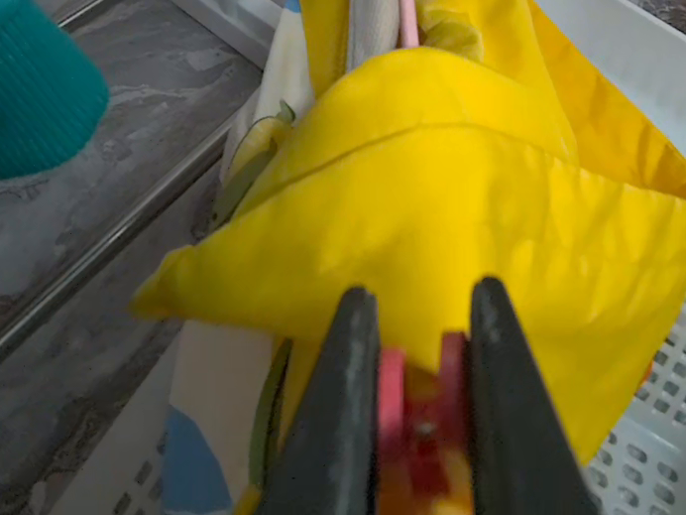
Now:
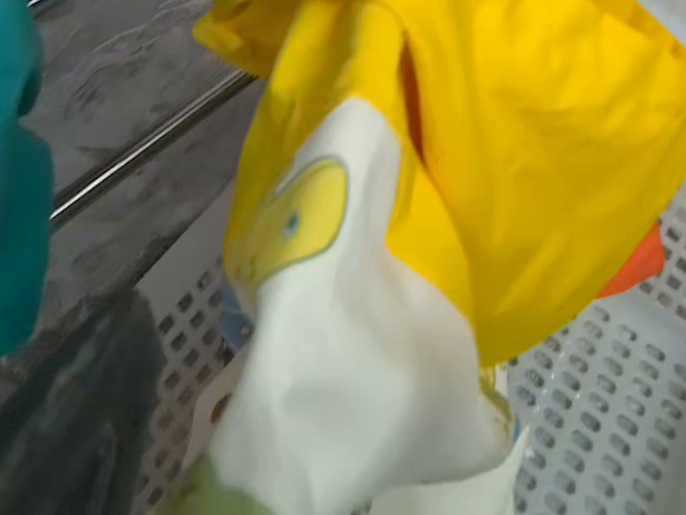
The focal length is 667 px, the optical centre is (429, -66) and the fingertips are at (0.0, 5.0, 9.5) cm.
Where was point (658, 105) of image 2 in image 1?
[672, 259]
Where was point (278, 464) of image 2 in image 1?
out of view
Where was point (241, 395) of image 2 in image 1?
out of view
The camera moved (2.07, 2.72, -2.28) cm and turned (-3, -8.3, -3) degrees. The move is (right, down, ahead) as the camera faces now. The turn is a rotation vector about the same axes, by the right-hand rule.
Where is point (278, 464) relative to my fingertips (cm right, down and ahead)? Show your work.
In image 1: out of view, so can't triangulate
Estimated depth: about 9.9 cm
Right of the camera: about -2.2 cm
Down from the camera: about 7.3 cm
From the fingertips = (right, down, depth) - fingertips = (-2.2, 7.3, 9.9) - (0.0, 5.0, 9.5) = (-2.2, 2.3, 0.4) cm
Between the fingers? no
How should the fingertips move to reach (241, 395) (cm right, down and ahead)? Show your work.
In image 1: out of view, so can't triangulate
Estimated depth: about 10.2 cm
Right of the camera: about -2.9 cm
Down from the camera: about 6.6 cm
From the fingertips = (right, down, depth) - fingertips = (-2.9, 6.6, 10.2) - (0.0, 5.0, 9.5) = (-2.9, 1.6, 0.7) cm
Between the fingers? maybe
